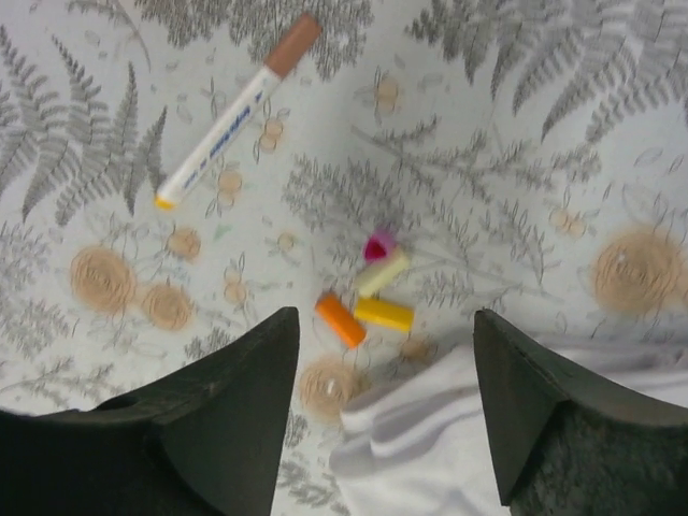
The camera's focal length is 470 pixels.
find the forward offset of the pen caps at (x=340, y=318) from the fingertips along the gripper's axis 2.1 in
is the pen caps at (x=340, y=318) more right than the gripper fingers no
